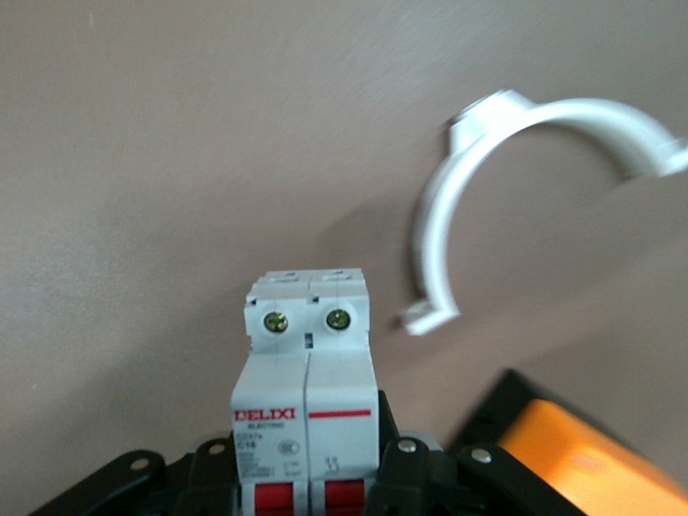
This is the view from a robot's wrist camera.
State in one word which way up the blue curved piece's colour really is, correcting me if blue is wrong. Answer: White
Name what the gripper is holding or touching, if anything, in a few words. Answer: a white two-pole circuit breaker
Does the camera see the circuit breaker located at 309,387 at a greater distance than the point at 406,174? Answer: no
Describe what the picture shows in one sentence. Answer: A black gripper holds a white circuit breaker with red switches over a plain brownish surface, with a white curved plastic piece at the upper right and an orange and black object at the lower right.
